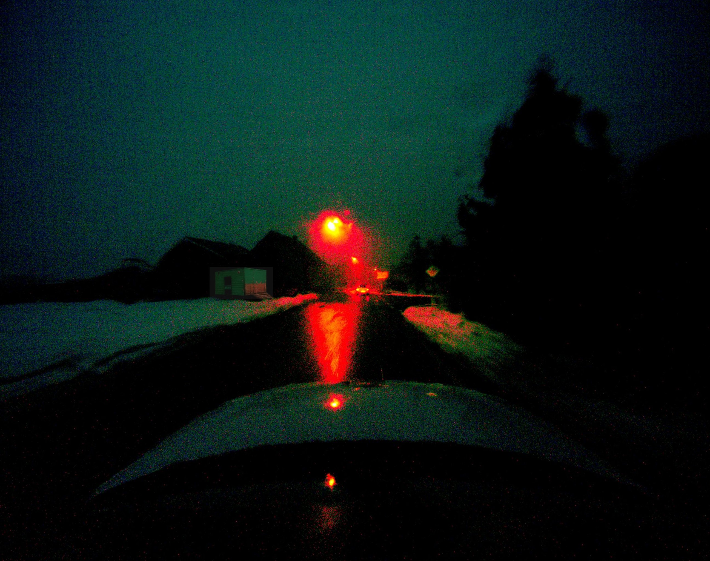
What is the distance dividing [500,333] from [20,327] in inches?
690

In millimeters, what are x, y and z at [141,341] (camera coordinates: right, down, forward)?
(-5970, 1678, 7246)

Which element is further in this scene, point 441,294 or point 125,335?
point 441,294

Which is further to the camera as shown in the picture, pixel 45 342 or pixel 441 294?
pixel 441 294

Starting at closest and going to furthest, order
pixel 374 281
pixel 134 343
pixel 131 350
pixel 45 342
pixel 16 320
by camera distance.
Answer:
pixel 131 350 < pixel 134 343 < pixel 45 342 < pixel 16 320 < pixel 374 281

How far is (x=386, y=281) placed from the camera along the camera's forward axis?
67.9 m

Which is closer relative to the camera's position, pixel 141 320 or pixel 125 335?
pixel 125 335

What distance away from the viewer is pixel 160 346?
6569 mm

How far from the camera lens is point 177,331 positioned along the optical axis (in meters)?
8.51

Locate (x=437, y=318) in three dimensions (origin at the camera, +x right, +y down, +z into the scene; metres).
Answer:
(2.95, 1.48, 10.09)

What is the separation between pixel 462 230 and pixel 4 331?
829 inches

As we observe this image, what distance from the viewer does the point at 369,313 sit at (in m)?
13.3

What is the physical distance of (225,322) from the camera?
1030 centimetres

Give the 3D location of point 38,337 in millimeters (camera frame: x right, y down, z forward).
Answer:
(-10030, 1817, 8291)

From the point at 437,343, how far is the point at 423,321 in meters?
3.44

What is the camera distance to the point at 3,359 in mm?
6114

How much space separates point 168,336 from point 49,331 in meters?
5.59

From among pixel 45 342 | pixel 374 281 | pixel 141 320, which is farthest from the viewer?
pixel 374 281

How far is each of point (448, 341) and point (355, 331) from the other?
2.85m

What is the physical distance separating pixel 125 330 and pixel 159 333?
274 centimetres

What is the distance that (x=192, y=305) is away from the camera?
19558 mm

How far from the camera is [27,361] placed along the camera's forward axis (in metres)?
5.87

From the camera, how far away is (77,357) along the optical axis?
605 centimetres
